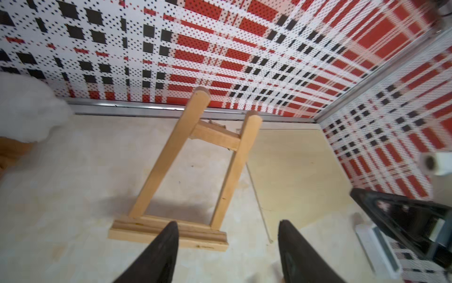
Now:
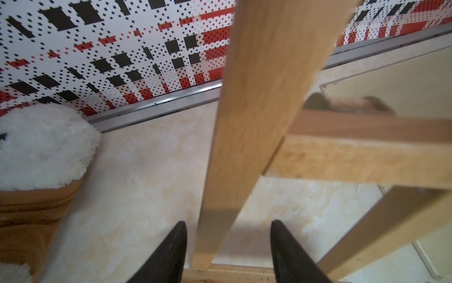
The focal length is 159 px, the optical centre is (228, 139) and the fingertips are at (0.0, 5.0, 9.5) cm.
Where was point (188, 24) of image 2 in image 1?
[163, 66]
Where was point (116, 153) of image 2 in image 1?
[71, 133]
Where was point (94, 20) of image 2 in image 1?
[100, 41]
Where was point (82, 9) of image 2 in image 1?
[97, 35]
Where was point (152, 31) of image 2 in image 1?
[137, 61]
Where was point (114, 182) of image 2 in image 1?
[62, 154]
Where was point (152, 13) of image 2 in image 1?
[142, 53]
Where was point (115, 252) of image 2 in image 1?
[51, 210]
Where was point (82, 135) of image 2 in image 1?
[62, 109]
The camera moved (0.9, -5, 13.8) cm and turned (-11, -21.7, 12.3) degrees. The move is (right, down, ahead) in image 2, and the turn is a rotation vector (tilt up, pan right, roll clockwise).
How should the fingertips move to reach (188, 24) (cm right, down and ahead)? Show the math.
In image 1: (163, 66)
Lens distortion: small
Corrected for the turn = (163, 66) rotated by (11, 21.7, -12.3) degrees = (206, 45)
Parallax in y = 45 - 24 = 21 px
Pixels from centre = 45 - 139 = -94 px
Depth = (focal length × move down - pixels from centre × move ahead) / parallax = (159 × (-5) - (-94) × 13.8) / 21 = (-795 - (-1297.2)) / 21 = 502.2 / 21 = 23.9 cm
Right of the camera ≈ -6.0 cm
Down from the camera ≈ -16.3 cm
From the fingertips = (right, down, depth) - fingertips = (-6.0, -16.3, 23.9) - (0.0, 5.0, 9.5) = (-6.0, -21.3, 14.4) cm
If I closed now, would that point be between the fingertips? no
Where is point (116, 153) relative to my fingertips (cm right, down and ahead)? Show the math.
In image 1: (71, 133)
Lens distortion: small
Corrected for the turn = (71, 133) rotated by (11, 21.7, -12.3) degrees = (159, 128)
Parallax in x = 159 - 116 = 43 px
Pixels from centre = 159 - 228 = -69 px
Depth = (focal length × move right - pixels from centre × move ahead) / parallax = (159 × 0.9 - (-69) × 13.8) / 43 = (143.1 - (-952.2)) / 43 = 1095.3 / 43 = 25.5 cm
Right of the camera ≈ -17.9 cm
Down from the camera ≈ 2.1 cm
From the fingertips = (right, down, depth) - fingertips = (-17.9, 2.1, 25.5) - (0.0, 5.0, 9.5) = (-17.9, -2.9, 16.0) cm
If I closed now, would that point be between the fingertips? no
